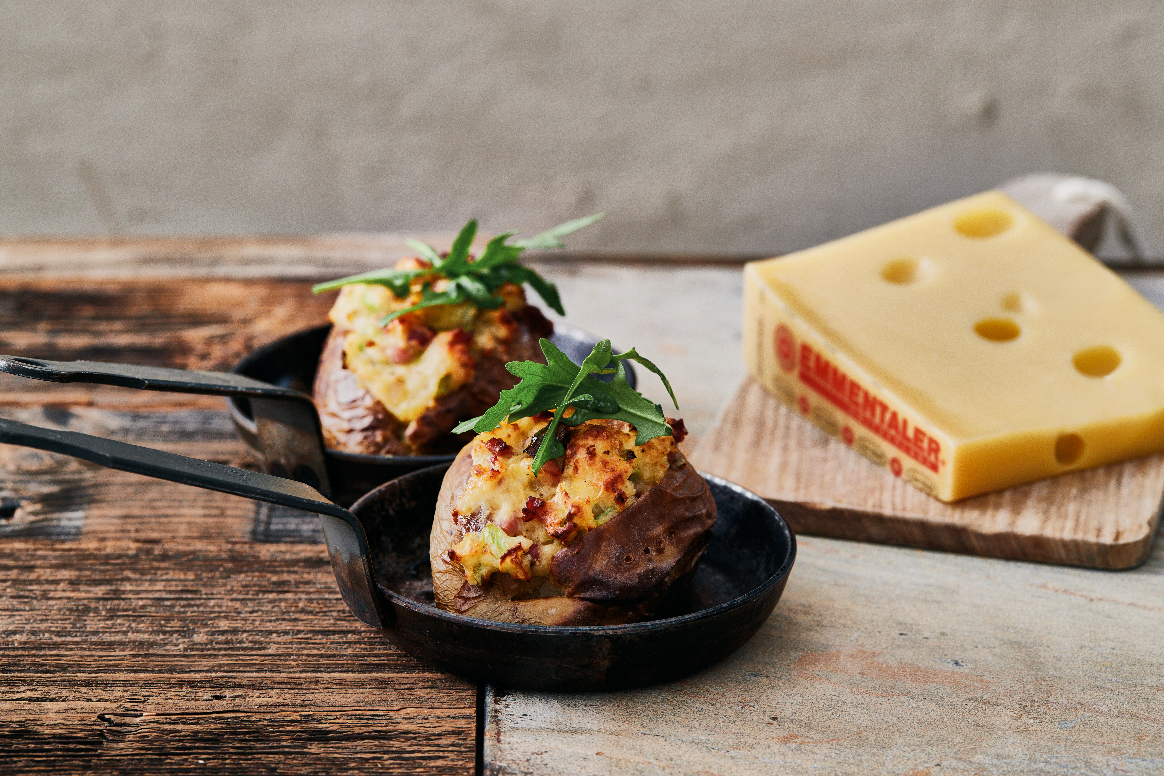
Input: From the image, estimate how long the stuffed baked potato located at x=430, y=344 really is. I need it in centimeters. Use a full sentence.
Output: The longest visible dimension of the stuffed baked potato located at x=430, y=344 is 12.4 cm.
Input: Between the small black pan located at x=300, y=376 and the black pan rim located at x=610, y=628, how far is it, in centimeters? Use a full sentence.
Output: Measured point to point, the black pan rim located at x=610, y=628 and the small black pan located at x=300, y=376 are 24.8 cm apart.
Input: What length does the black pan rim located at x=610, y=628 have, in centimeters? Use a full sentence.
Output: Measured along its longest side, the black pan rim located at x=610, y=628 is about 11.2 cm.
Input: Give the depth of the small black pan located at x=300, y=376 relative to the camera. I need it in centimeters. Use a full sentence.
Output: From the viewpoint of this photo, the small black pan located at x=300, y=376 is 63.7 cm away.
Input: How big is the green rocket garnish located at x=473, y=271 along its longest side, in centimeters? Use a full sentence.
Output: In real life, the green rocket garnish located at x=473, y=271 is about 10.8 cm long.
